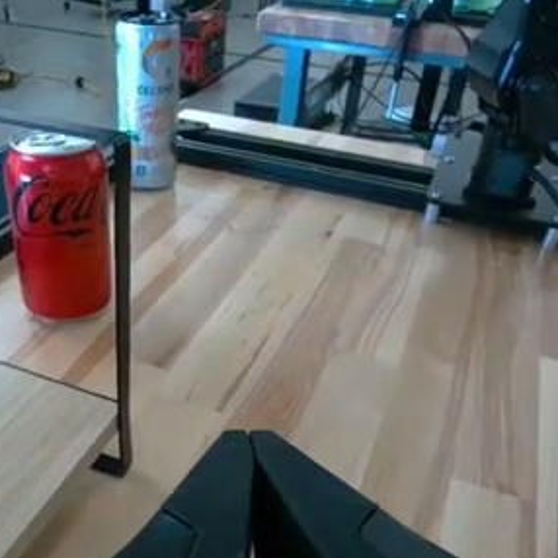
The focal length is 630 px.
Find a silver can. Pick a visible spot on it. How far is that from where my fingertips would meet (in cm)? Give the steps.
Where the fingertips would meet: pixel (251, 461), depth ≈ 11.0 cm
Silver can: pixel (147, 32), depth ≈ 53.1 cm
Forward = object depth − fingertip depth = 53.1 − 11.0 = 42.1 cm
Right of the fingertips ≈ -4.9 cm
Down from the fingertips ≈ -28.8 cm
Distance = √(forward² + right² + down²) = √(42.1² + (-4.9)² + (-28.8)²) = 51.2 cm
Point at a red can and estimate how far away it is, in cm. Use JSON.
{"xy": [57, 162], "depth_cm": 38.6}
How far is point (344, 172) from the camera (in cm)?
65.1
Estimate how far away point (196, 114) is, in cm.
84.6
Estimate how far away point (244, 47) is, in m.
4.547
